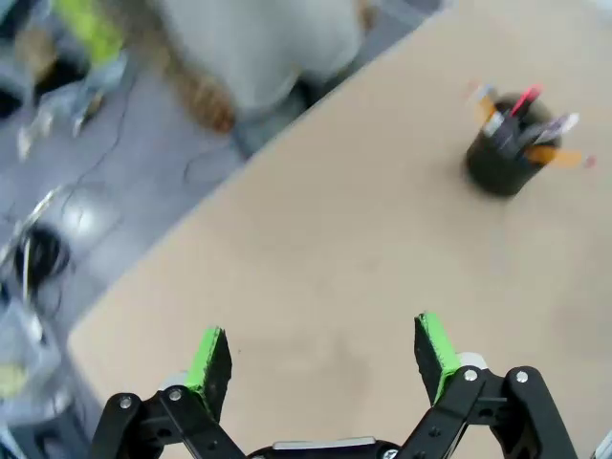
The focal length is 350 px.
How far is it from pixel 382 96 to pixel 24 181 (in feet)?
7.247

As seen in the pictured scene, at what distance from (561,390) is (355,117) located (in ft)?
1.372

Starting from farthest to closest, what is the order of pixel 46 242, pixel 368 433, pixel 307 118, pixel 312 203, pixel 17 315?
pixel 46 242, pixel 17 315, pixel 307 118, pixel 312 203, pixel 368 433

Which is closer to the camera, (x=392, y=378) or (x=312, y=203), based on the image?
(x=392, y=378)

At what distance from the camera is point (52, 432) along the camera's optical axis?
1.220 m

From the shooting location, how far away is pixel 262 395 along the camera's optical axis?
0.338 meters

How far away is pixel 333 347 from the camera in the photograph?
34.2 cm

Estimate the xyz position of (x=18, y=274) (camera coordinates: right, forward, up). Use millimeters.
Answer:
(-1558, 1411, -223)

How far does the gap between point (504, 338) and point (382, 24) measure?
1.712 metres

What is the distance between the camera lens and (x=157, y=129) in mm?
1544

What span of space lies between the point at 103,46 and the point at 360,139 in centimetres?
205.0

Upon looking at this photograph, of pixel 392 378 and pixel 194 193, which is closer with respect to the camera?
pixel 392 378

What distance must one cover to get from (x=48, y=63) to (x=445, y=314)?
2.017 m

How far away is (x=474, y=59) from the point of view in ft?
1.378

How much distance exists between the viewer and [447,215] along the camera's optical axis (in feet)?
1.193

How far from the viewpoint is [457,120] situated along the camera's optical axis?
0.395 m

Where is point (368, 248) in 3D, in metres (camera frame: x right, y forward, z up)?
(0.067, 0.365, -0.015)

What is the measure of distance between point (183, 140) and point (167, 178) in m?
0.198

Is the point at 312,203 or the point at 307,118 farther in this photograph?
the point at 307,118

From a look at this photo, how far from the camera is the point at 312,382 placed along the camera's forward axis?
336 millimetres

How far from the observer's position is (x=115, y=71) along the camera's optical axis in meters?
1.678

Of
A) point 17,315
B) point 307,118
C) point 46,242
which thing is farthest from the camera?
point 46,242

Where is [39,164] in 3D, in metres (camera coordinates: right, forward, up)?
(-1.610, 1.632, 0.418)
